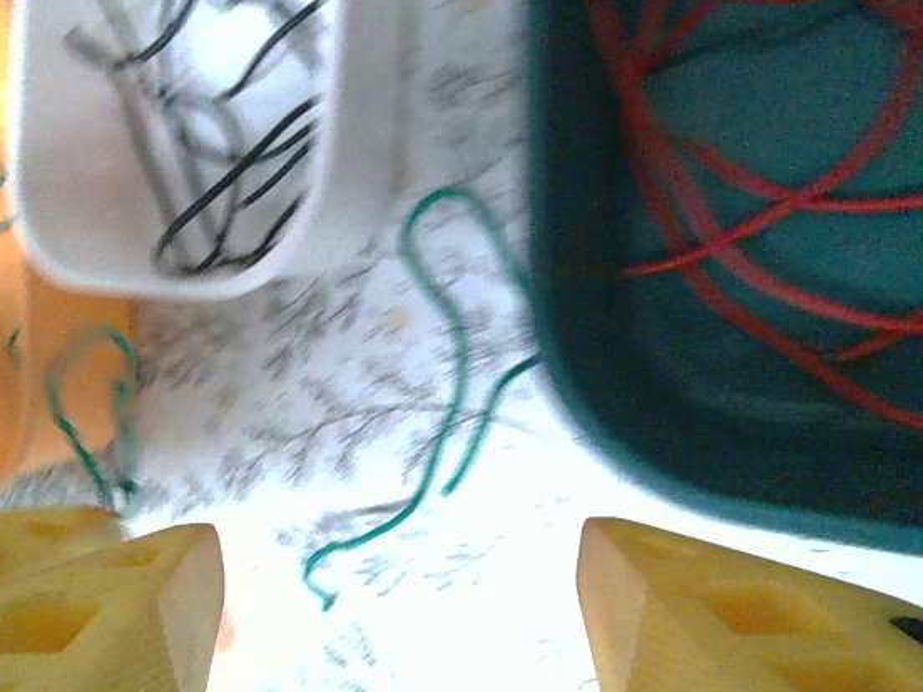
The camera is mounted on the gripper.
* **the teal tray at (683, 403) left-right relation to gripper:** right
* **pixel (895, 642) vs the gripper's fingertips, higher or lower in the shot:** lower
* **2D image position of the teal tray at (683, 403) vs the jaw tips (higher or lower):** higher
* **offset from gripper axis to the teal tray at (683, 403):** right: 8.7 cm, down: 3.9 cm
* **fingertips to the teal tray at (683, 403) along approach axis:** 9.5 cm
